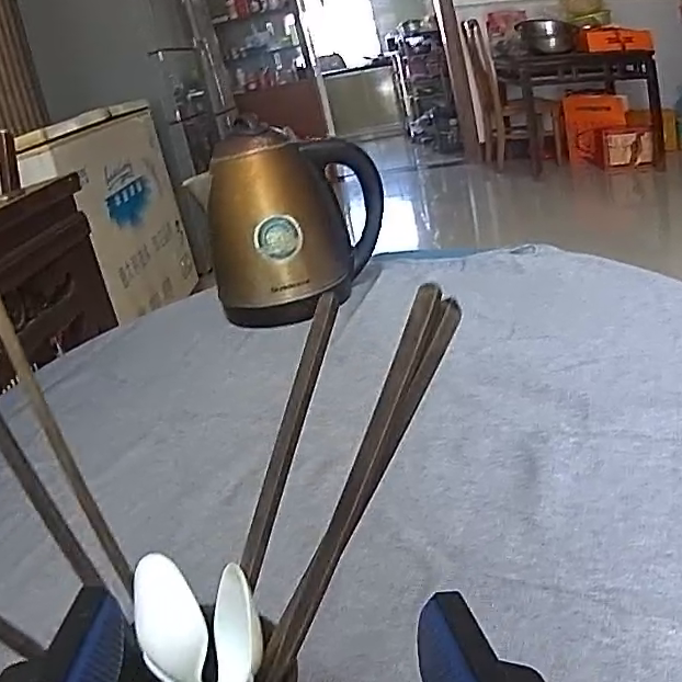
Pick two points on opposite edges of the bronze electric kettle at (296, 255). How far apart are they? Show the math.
Actual span: about 20.1 cm
Endpoints: (296, 141), (296, 320)
Apparent span = 320 - 141 = 179 px
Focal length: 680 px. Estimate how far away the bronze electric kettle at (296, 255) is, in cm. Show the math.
Distance from the camera = focal length * actual span / apparent span = 680 * 20.1 / 179 = 76.4 cm
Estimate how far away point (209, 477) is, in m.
0.51
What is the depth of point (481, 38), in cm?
380.2
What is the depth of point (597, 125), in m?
3.53
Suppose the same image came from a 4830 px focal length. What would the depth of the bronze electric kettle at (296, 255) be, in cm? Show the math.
Distance from the camera = focal length * actual span / apparent span = 4830 * 20.1 / 179 = 542.4 cm
